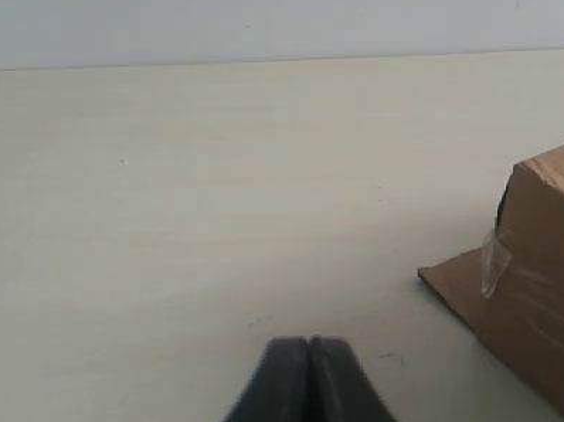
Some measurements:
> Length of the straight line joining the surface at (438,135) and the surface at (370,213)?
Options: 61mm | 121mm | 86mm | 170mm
121mm
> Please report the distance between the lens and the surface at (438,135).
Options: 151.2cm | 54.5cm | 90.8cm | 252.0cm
54.5cm
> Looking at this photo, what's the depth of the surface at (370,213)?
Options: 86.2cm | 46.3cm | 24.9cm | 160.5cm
46.3cm
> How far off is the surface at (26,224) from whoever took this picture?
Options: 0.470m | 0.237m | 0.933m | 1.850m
0.470m
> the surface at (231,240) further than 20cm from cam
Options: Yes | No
Yes
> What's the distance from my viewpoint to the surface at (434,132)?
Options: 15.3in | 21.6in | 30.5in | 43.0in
21.6in
